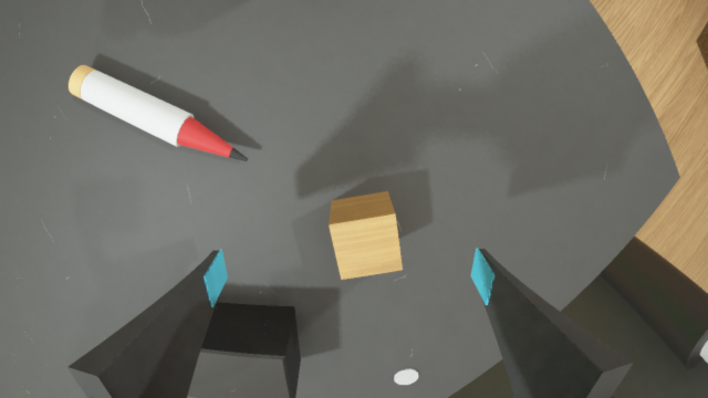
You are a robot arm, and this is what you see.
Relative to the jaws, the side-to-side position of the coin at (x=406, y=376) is 4.1 centimeters to the right.
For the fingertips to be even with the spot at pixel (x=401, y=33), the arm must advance 4.9 centimeters.
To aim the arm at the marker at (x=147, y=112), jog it 9.7 centimeters to the left and 6.2 centimeters up.
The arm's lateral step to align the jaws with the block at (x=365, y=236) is 0.7 centimeters to the right.
